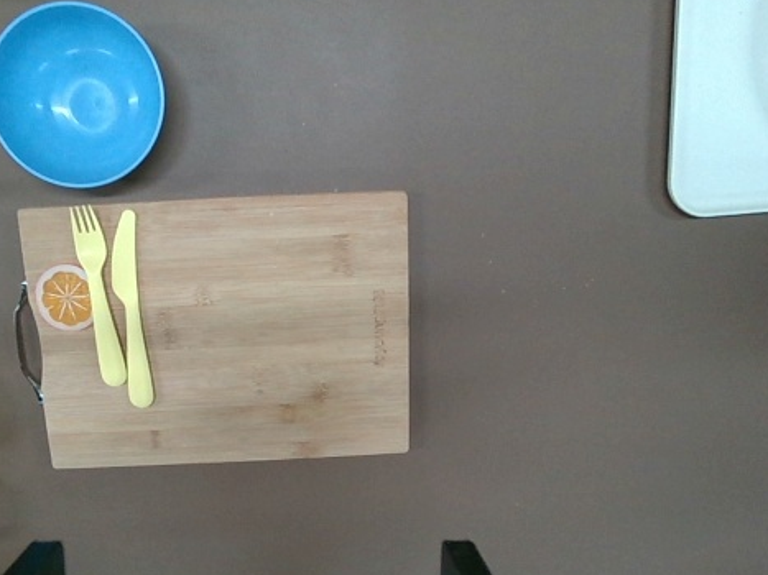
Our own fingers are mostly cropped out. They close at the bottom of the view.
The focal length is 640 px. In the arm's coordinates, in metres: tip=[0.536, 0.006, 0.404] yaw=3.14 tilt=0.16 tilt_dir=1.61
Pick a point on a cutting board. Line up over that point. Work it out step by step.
Cutting board: at (277, 298)
Spot straight below the gripper: (278, 274)
Gap right in the image ≈ -0.002 m
Gap up in the image ≈ -0.020 m
Image right, in the arm's axes = (cos(yaw), sin(yaw)) = (cos(3.14), sin(3.14)) = (-1.000, 0.002)
Image up, in the arm's axes = (-sin(yaw), cos(yaw)) = (-0.002, -1.000)
Move = gap right × image right + gap up × image up = -0.002 × (-1.000, 0.002) + (-0.020) × (-0.002, -1.000) = (0.002, 0.020) m
Goal = tip + move = (0.536, 0.006) + (0.002, 0.020) = (0.538, 0.026) m
Distance to move = √(0.002² + 0.020²) = 0.02010 m
Already lined up (within 0.02 m)? 0.02010 ≥ 0.02, so no
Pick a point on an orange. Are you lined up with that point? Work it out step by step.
Orange: at (61, 291)
Spot straight below the gripper: (278, 274)
Gap right in the image ≈ -0.185 m
Gap up in the image ≈ -0.009 m
Image right, in the arm's axes = (cos(yaw), sin(yaw)) = (cos(3.14), sin(3.14)) = (-1.000, 0.002)
Image up, in the arm's axes = (-sin(yaw), cos(yaw)) = (-0.002, -1.000)
Move = gap right × image right + gap up × image up = -0.185 × (-1.000, 0.002) + (-0.009) × (-0.002, -1.000) = (0.185, 0.009) m
Goal = tip + move = (0.536, 0.006) + (0.185, 0.009) = (0.721, 0.015) m
Distance to move = √(0.185² + 0.009²) = 0.185 m
Lined up (within 0.02 m)? 0.185 ≥ 0.02, so no
